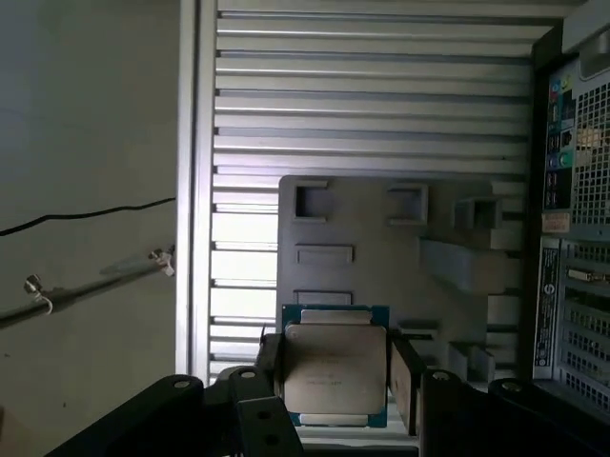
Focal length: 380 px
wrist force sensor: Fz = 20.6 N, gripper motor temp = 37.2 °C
how far away is the spot at pixel (83, 271) from the camera in this shot
(Unit: inches) Round it.
49 inches

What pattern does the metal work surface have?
It has parallel ridges and grooves running across it.

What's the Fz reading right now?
Fz is reading 20.6 N.

Order the spot at pixel (78, 400) and the spot at pixel (293, 354) by distance to the camera: which is closest?
the spot at pixel (293, 354)

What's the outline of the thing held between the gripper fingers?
It's roughly square and flat.

Given 40 inches, is the spot at pixel (26, 134) nearer the camera than that?
no

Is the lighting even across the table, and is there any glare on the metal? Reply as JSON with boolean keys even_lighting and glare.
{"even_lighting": false, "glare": true}

how far away is the cpu at pixel (335, 369) from the camera in this shot
(Unit: inches) Round it.
6 inches

